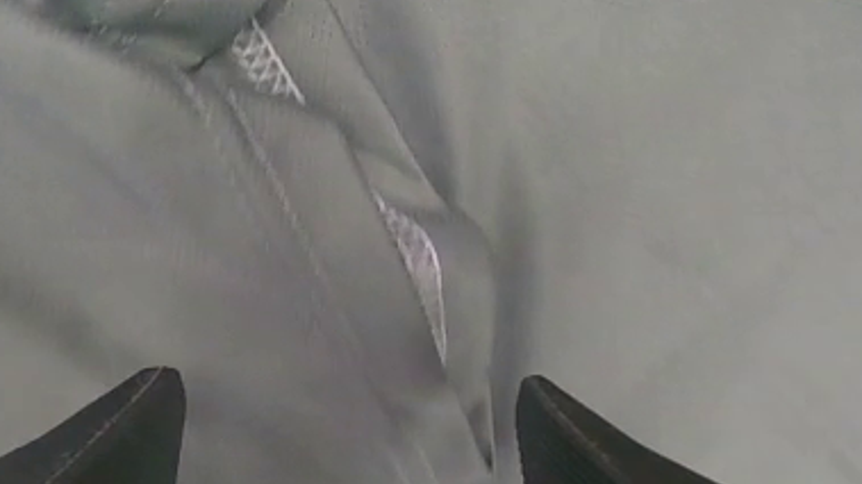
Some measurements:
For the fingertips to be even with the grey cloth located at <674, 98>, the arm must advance 5 cm.
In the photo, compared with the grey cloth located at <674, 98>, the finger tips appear lower.
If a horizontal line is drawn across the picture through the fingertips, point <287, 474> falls below it.
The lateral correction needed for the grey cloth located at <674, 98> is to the right.
